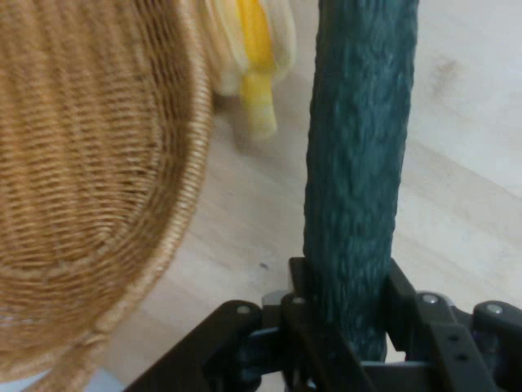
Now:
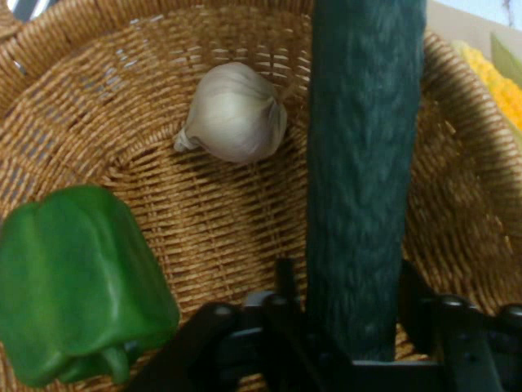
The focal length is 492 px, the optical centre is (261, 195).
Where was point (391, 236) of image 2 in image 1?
moved
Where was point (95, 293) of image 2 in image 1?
out of view
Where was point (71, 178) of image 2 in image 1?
out of view
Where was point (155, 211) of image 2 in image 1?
out of view
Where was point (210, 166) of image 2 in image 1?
out of view
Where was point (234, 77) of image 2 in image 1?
out of view
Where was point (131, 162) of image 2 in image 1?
out of view
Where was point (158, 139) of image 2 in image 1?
out of view
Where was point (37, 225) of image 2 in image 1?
out of view
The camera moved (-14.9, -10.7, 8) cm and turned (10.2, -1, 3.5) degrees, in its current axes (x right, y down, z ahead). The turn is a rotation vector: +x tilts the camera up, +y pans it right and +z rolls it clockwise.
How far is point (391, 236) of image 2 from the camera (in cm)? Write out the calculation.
Same point in image 1: it moved, so can't triangulate
Depth ≈ 14.1 cm
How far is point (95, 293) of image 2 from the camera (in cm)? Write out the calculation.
Same point in image 1: out of view, so can't triangulate
Depth ≈ 19.5 cm
